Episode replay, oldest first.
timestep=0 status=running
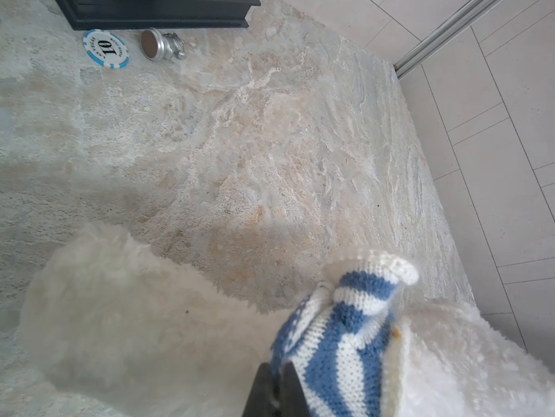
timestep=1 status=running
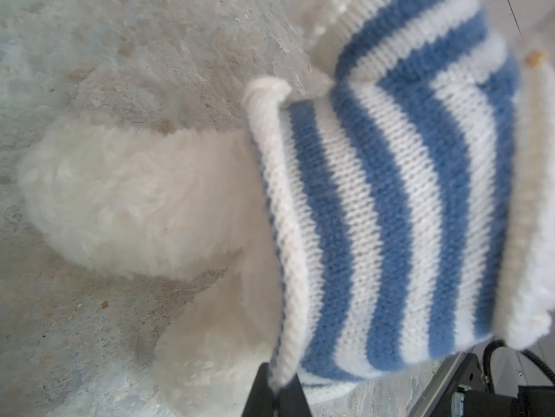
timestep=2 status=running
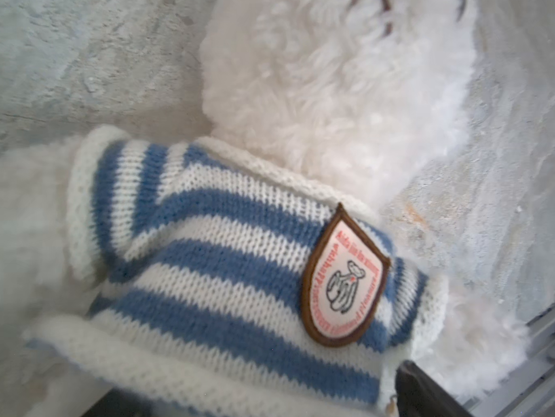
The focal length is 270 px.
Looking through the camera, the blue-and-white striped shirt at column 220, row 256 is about 78 mm away.
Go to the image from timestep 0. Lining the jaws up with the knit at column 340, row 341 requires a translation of 26 mm right and 3 mm up.
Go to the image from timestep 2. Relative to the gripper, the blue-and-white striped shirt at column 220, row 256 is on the left.
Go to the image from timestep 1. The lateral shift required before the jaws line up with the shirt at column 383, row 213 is 28 mm right.
